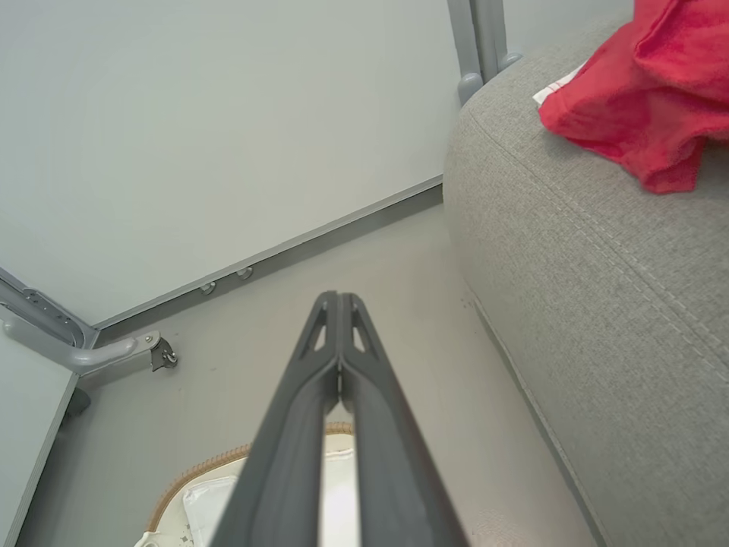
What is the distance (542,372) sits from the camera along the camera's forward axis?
28.8cm

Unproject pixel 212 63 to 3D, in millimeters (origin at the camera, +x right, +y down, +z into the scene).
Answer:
(-219, -304, 511)

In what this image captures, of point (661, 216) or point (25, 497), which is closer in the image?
point (661, 216)

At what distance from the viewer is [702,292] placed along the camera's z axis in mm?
184

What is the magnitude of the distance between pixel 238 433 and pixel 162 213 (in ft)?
1.382

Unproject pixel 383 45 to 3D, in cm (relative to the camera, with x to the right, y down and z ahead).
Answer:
(2.7, -33.1, 53.9)

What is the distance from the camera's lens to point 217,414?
64.2cm

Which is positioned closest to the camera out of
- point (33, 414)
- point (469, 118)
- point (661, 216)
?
point (661, 216)

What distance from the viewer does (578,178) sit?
0.831ft

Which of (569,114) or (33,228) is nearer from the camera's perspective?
(569,114)

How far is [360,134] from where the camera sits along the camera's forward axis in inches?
24.60

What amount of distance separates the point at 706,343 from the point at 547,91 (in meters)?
0.205

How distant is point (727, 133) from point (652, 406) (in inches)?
5.16

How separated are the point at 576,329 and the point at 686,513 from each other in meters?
0.101

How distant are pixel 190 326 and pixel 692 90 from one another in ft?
2.869

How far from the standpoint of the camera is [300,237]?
2.511ft

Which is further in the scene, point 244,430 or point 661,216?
point 244,430

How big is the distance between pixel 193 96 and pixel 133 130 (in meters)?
0.116

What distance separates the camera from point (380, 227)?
2.670ft

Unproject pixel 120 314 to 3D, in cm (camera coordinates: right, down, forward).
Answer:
(-57.8, 9.9, 82.6)

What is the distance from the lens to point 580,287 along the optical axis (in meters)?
0.237

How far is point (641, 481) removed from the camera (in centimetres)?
20.9

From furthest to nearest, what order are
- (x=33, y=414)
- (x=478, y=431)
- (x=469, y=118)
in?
(x=33, y=414), (x=478, y=431), (x=469, y=118)
